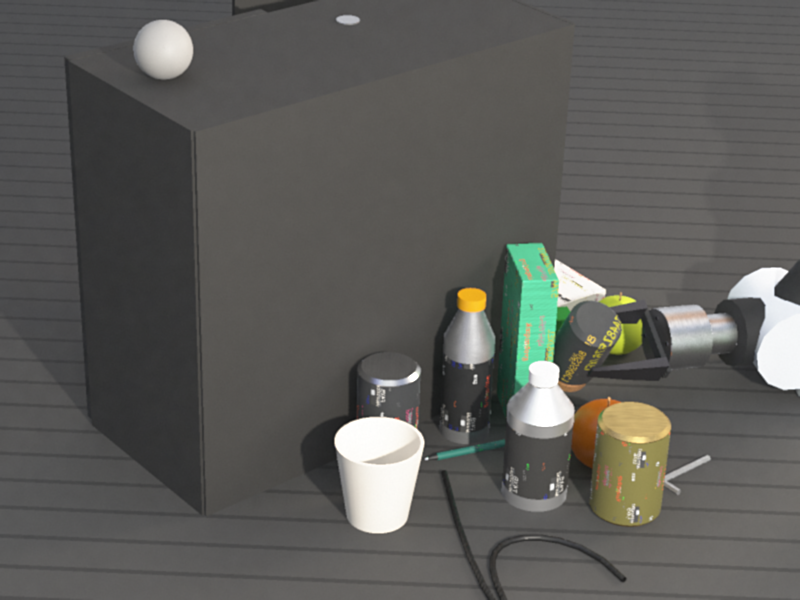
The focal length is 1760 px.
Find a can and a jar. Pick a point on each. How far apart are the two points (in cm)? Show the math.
Can: at (629, 464), depth ≈ 176.6 cm
Jar: at (584, 342), depth ≈ 189.2 cm
Offset in the image plane ≈ 12.4 cm
Depth offset = 189.2 - 176.6 = 12.6 cm
Distance = sqrt(offset in the image plane^2 + depth offset^2) = sqrt(12.4^2 + 12.6^2) = 17.7 cm
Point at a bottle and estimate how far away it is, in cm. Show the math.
Position in the image: (538, 442)
Opposite edges: (532, 510), (544, 361)
Span in the image = sqrt((544 - 532)^2 + (510 - 361)^2) = 149 px
Real span ≈ 16.0 cm
Distance from the camera = focal length * real span / span in the image = 1760 * 16.0 / 149 = 189.0 cm
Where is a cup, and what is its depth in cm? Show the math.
Position in the image: (378, 486)
Opposite edges: (379, 417), (379, 532)
Span in the image = 532 - 417 = 115 px
Real span ≈ 11.8 cm
Distance from the camera = focal length * real span / span in the image = 1760 * 11.8 / 115 = 180.6 cm
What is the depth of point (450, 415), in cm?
192.2
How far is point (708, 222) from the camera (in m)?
2.437
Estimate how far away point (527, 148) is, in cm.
190.3
